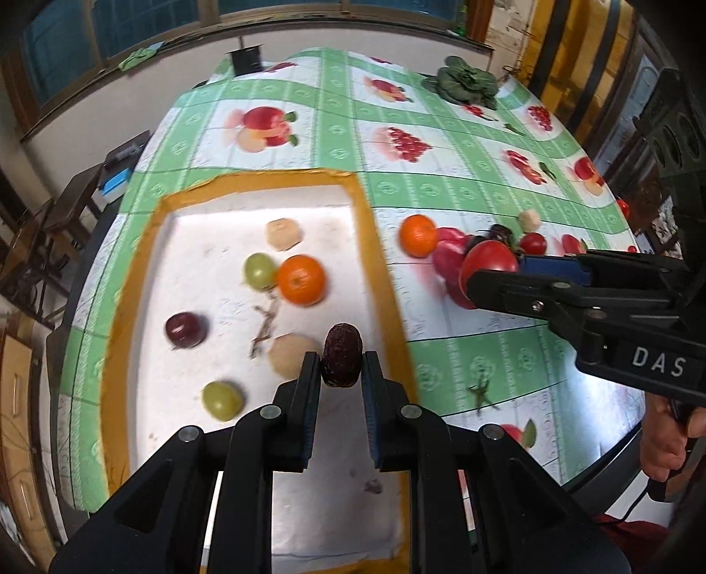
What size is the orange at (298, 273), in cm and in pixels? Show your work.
Real size ~ 3.5 cm
Edge pixels: (292, 256), (311, 304)
Size in the image = sqrt((311 - 292)**2 + (304 - 256)**2) = 52 px
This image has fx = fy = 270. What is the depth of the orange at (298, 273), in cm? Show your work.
Depth = focal length * real size / size in the image = 270 * 3.5 / 52 = 18.2 cm
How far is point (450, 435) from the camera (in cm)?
7.0
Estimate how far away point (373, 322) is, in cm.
19.6
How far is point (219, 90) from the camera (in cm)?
29.6
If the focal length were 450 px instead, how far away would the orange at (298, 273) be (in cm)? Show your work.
Depth = focal length * real size / size in the image = 450 * 3.5 / 52 = 30.3 cm
